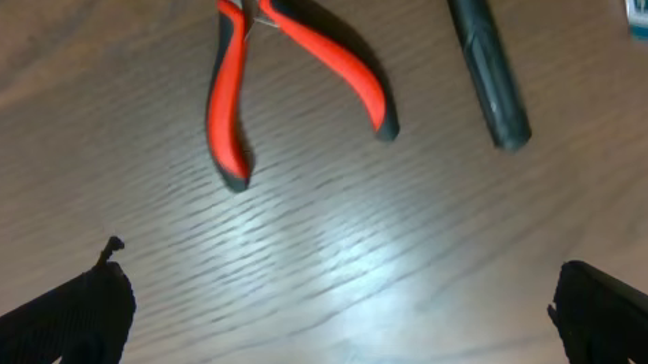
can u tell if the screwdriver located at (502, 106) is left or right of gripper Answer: Easy: right.
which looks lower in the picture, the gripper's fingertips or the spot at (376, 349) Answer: In the picture, the spot at (376, 349) appears lower than the gripper's fingertips.
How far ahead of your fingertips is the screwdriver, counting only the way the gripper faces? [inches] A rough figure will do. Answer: Something like 4 inches.
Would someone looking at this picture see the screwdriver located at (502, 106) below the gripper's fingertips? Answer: No.
